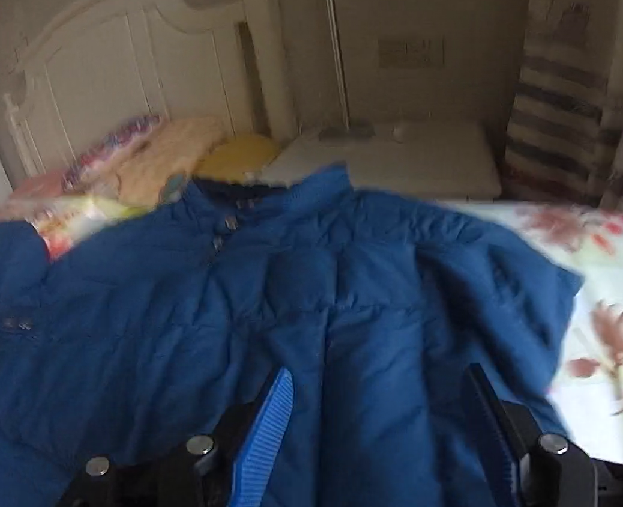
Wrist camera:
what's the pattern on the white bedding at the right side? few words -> reddish-pink floral print
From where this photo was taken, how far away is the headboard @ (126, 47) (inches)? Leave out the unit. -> 39.9
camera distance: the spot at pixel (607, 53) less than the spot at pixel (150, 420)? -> No
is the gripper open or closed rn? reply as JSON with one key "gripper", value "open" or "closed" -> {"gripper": "open"}
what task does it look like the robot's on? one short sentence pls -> It looks like it's handling a garment laid out on a bed, possibly to fold it.
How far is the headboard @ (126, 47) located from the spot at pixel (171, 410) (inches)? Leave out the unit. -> 50.4
